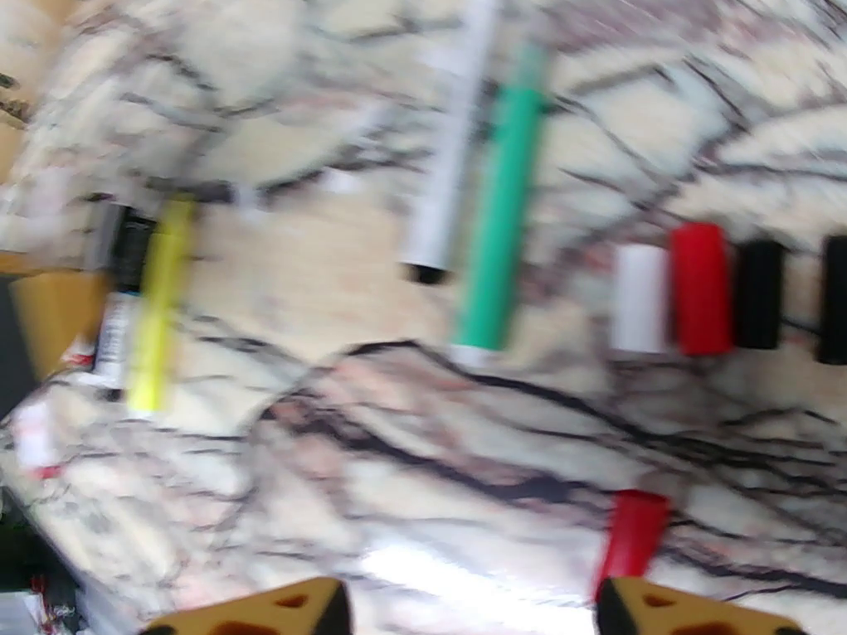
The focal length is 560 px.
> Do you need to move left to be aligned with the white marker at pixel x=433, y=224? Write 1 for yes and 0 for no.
1
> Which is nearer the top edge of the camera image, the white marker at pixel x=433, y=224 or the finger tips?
the white marker at pixel x=433, y=224
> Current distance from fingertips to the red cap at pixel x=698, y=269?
10.2 centimetres
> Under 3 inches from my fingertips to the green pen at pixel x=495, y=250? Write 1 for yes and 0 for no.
0
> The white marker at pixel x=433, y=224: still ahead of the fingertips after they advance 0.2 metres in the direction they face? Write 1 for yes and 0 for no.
0
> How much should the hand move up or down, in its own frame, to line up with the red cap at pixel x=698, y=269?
up by 2.0 centimetres
